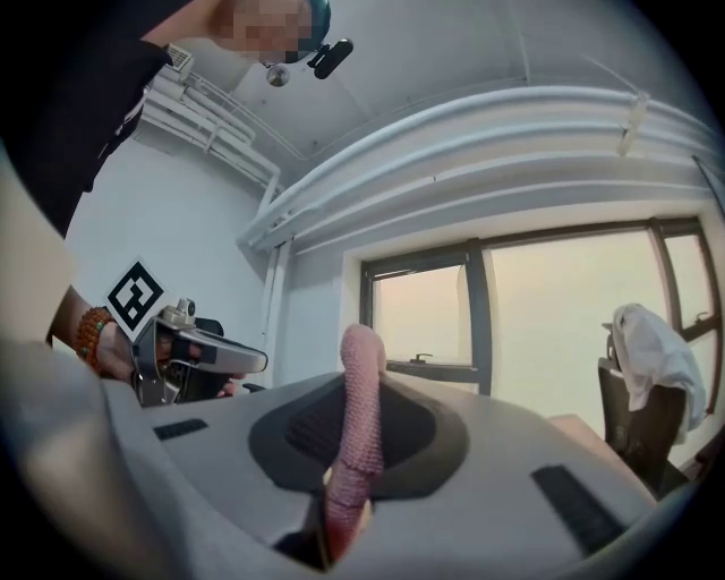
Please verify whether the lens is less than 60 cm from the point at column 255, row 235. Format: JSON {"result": false}
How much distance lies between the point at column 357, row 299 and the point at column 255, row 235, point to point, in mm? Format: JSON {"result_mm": 1123}
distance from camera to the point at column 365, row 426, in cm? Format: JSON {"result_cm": 7.6}
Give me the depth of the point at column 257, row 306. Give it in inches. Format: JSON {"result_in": 66.5}
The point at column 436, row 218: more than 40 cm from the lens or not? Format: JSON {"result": true}
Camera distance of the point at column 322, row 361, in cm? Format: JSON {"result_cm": 120.4}
